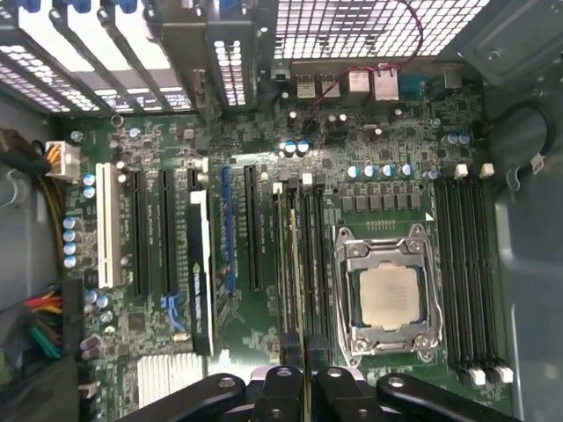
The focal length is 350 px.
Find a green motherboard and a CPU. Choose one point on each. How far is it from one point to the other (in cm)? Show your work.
Green motherboard: at (377, 145), depth ≈ 26.7 cm
CPU: at (391, 297), depth ≈ 25.2 cm
Gap across the image ≈ 11.3 cm
Depth gap = 26.7 - 25.2 = 1.5 cm
Total distance = √(gap across the image² + depth gap²) = √(11.3² + 1.5²) = 11.4 cm
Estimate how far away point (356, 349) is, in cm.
25.2
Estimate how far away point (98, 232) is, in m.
0.235
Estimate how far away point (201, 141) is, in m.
0.196
